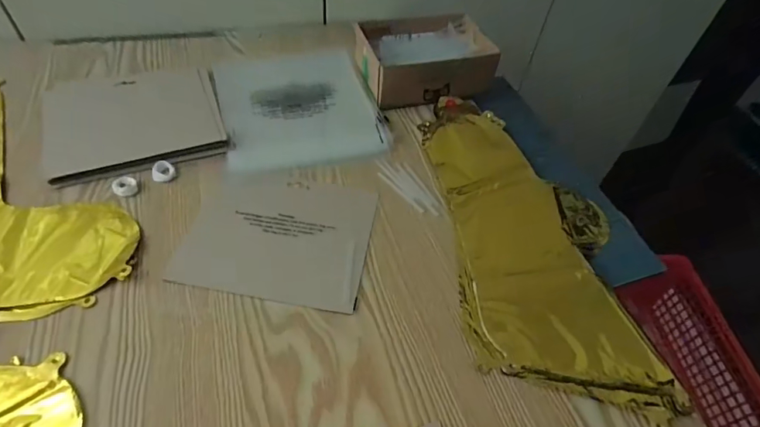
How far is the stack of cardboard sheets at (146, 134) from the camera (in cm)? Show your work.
Opposite edges: (41, 139), (217, 102)
Actual span ≈ 23.2 cm
Span in pixels = √((217 − 41)² + (139 − 102)²) = 180 px
Focal length ≈ 440 px
Distance = focal length × actual span / span in pixels = 440 × 23.2 / 180 = 56.7 cm
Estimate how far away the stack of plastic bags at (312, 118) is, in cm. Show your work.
Opposite edges: (226, 157), (389, 132)
Actual span ≈ 23.1 cm
Span in pixels = √((389 − 226)² + (157 − 132)²) = 165 px
Distance = focal length × actual span / span in pixels = 440 × 23.1 / 165 = 61.6 cm
